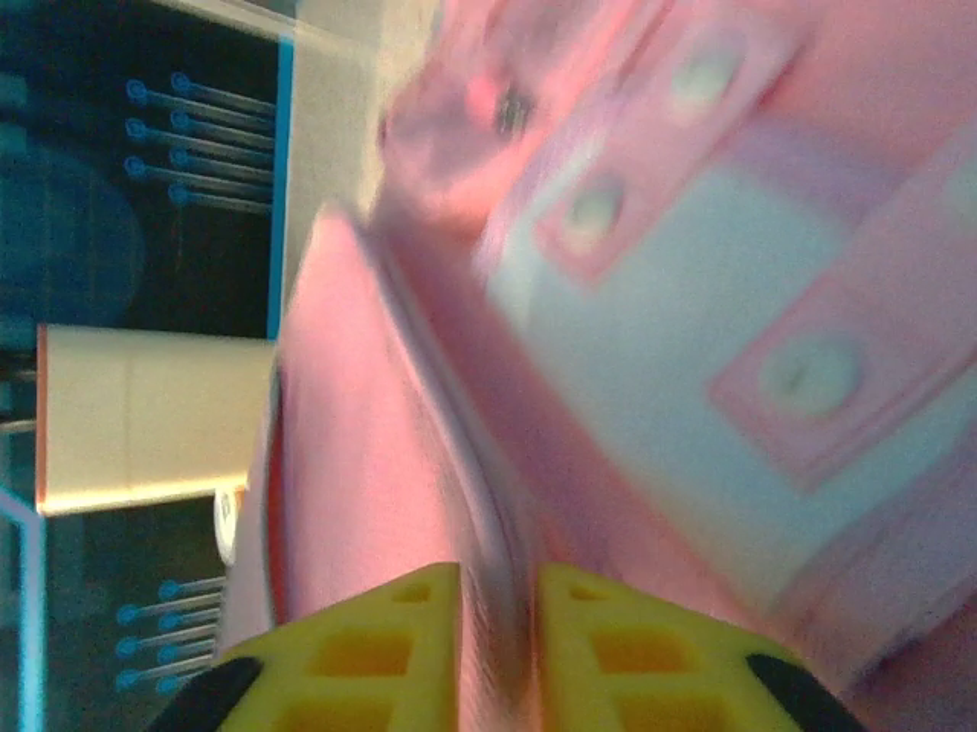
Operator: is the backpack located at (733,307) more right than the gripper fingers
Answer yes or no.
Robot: Yes.
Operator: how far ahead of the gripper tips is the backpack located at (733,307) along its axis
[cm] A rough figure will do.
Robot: 3 cm.
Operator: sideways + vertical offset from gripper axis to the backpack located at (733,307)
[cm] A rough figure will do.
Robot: Right: 4 cm, up: 4 cm.
